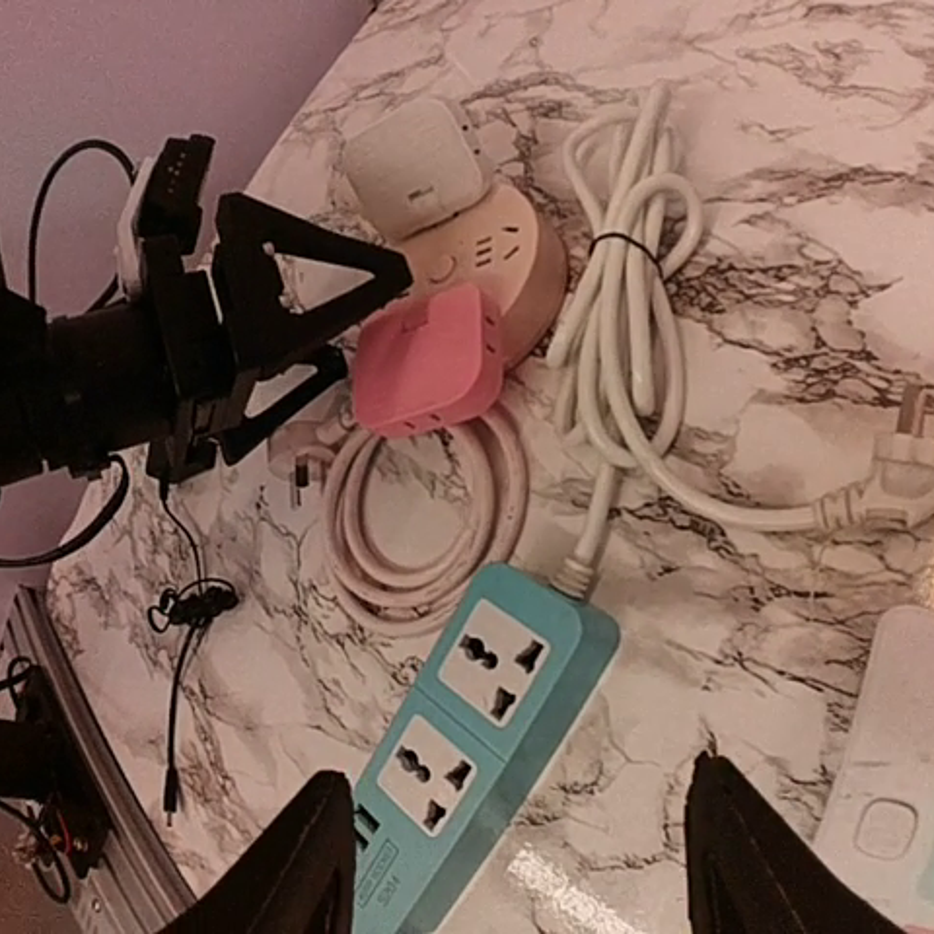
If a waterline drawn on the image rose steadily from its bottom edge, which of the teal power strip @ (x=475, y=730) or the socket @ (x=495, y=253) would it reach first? the teal power strip
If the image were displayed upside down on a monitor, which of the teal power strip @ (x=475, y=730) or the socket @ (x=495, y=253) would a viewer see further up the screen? the teal power strip
